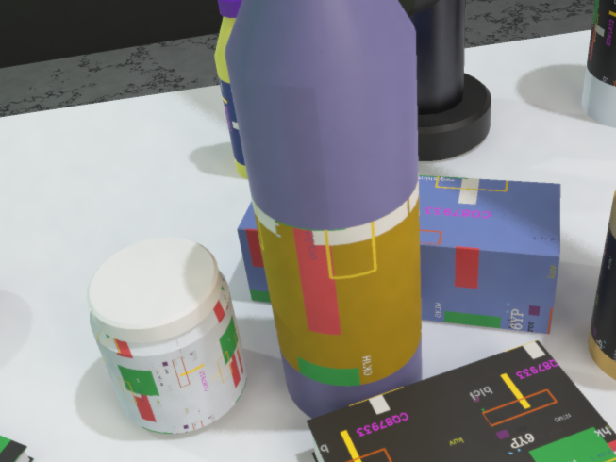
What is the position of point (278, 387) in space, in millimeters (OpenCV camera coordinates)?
(-19, 101, 492)

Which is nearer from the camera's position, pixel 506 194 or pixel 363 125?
pixel 363 125

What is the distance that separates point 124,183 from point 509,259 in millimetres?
373

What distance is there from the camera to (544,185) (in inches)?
20.25

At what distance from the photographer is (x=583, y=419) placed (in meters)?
0.414

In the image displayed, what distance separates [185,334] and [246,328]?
11.5cm

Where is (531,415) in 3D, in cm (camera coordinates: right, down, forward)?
(12.1, 10.0, 41.9)

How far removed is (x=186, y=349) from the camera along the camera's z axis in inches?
16.70

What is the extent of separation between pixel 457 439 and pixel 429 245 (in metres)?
0.123

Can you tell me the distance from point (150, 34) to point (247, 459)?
250.1 centimetres

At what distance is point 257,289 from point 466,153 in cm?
24.4

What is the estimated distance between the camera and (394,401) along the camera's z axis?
1.428 ft

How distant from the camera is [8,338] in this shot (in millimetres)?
552

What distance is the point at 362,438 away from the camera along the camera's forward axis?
16.45 inches

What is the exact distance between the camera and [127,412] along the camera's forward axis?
47.2 centimetres

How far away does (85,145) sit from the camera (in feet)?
2.476

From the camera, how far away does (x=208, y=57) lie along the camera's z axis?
8.618 feet

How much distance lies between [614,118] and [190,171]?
1.249 feet

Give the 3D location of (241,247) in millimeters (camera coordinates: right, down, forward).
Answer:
(-46, 11, 523)
